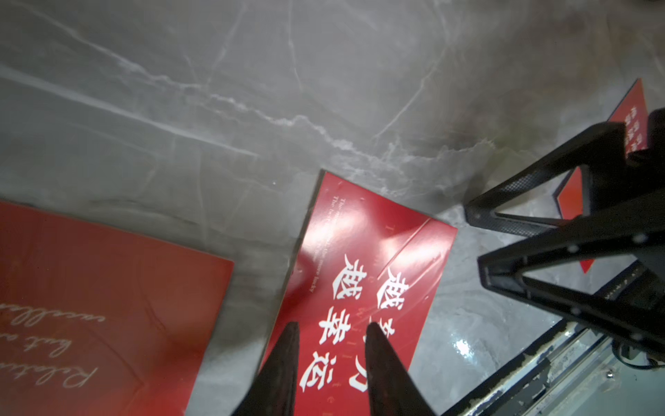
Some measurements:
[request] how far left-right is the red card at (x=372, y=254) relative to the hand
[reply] right by 2.4 centimetres
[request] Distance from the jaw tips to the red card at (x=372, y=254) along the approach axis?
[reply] 4.4 centimetres
